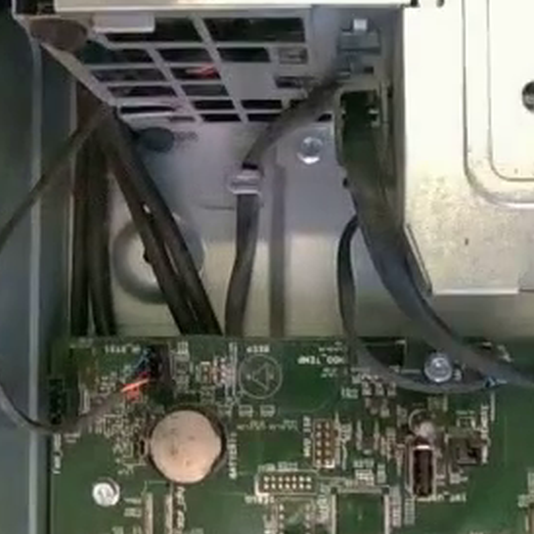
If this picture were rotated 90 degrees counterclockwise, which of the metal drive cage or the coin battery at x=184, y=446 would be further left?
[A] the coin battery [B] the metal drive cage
[B]
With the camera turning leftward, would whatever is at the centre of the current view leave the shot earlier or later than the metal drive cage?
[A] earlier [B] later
[B]
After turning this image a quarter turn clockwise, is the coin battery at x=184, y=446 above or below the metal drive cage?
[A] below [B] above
[B]
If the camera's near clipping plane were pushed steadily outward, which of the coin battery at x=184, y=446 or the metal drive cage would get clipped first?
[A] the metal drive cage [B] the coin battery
[A]
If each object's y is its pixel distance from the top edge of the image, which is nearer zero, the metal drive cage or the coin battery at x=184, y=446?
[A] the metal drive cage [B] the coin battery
[A]
